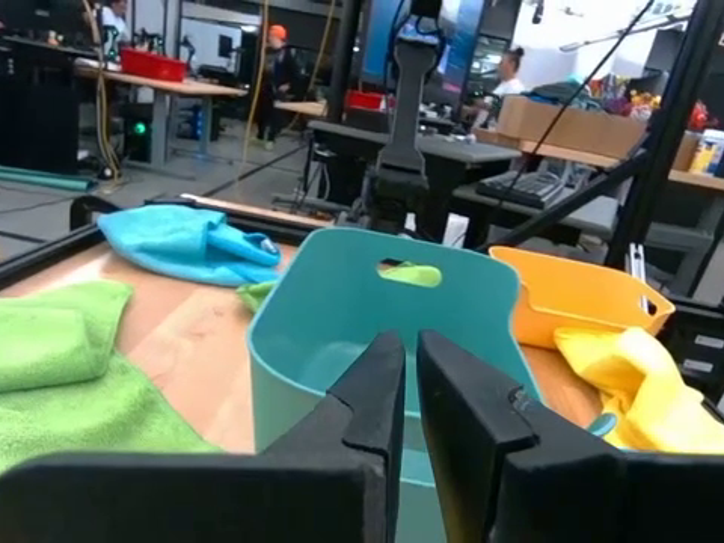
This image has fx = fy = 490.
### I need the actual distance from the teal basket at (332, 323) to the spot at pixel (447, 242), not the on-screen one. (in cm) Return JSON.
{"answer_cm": 82.9}

